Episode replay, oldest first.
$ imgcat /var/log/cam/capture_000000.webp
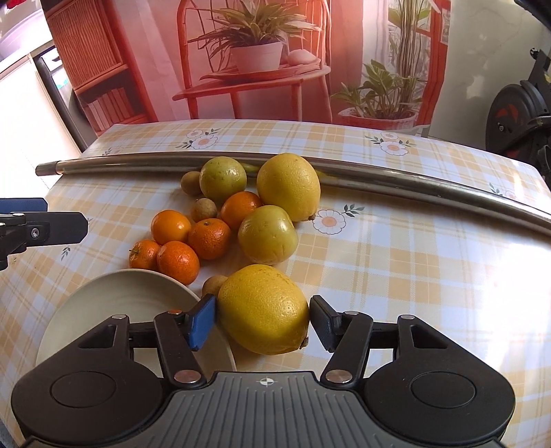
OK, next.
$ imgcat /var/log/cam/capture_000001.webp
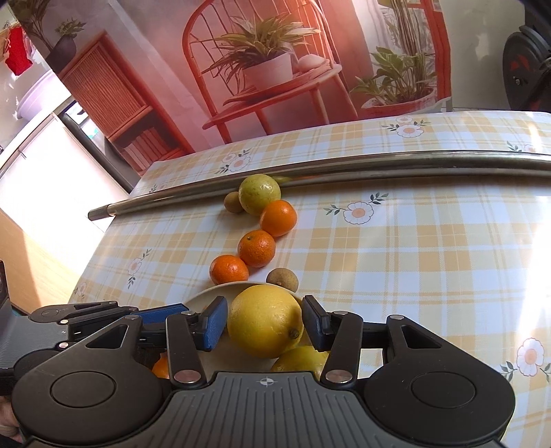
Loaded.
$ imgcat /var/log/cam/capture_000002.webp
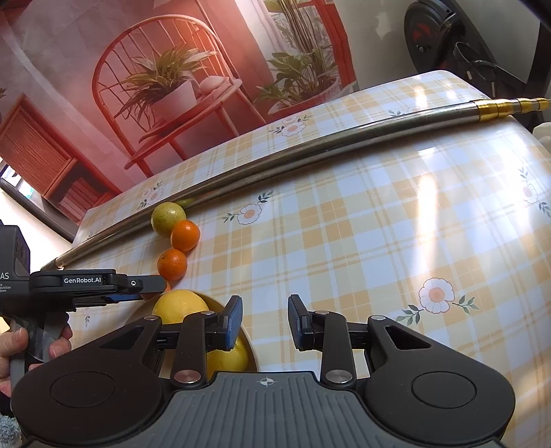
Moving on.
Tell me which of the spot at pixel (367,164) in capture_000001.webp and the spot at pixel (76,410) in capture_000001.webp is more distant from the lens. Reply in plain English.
The spot at pixel (367,164) in capture_000001.webp is further away.
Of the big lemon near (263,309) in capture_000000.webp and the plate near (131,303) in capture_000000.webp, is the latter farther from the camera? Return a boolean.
True
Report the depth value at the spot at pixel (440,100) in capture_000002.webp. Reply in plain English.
Depth: 27.1 centimetres.
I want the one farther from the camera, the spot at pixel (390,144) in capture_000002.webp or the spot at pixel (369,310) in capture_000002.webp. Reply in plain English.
The spot at pixel (390,144) in capture_000002.webp.
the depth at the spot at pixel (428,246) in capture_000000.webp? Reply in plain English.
Roughly 20.1 centimetres from the viewpoint.
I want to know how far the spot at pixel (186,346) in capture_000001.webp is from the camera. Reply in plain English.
The camera is 7.3 centimetres from the spot at pixel (186,346) in capture_000001.webp.
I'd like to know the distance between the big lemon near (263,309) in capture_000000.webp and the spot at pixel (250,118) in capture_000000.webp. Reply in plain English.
Close to 71.9 centimetres.
